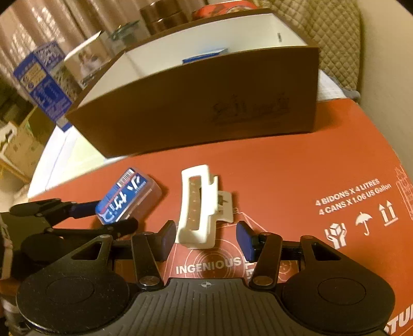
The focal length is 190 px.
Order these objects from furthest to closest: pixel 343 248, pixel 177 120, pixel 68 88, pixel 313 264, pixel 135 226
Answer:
pixel 68 88
pixel 177 120
pixel 135 226
pixel 343 248
pixel 313 264

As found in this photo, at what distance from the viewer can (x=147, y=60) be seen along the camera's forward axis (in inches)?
14.83

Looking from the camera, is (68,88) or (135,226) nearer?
(135,226)

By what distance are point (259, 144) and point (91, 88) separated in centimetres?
30.2

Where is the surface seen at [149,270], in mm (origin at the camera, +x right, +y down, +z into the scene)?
(-21, 34, 63)

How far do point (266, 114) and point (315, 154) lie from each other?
0.255 ft

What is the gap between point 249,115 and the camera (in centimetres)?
21.3

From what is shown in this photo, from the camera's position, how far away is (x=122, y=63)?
353 mm

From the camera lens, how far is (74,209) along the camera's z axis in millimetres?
200

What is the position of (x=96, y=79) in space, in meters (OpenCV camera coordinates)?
(-0.207, -0.186, 0.284)

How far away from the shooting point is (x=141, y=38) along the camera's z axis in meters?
0.420

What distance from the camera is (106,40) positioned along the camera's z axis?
390mm

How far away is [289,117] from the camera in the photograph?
0.206 meters

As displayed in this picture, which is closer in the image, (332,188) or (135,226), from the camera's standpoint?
(332,188)

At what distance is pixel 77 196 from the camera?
30.1cm

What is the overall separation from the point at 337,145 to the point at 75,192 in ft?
1.440

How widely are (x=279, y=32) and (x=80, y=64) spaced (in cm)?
52.3

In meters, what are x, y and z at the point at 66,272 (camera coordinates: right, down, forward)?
(-0.051, 0.034, 0.050)

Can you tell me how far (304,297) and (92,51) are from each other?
24.71 inches

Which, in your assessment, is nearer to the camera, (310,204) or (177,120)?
(310,204)

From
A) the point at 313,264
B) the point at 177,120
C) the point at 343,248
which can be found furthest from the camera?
the point at 177,120

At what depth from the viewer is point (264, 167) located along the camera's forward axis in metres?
0.219

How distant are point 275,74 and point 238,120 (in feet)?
0.250
